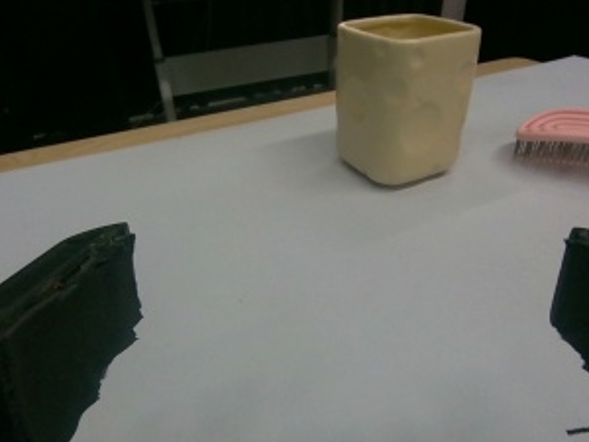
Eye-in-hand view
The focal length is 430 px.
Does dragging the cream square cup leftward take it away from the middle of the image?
no
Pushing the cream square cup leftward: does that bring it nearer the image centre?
yes
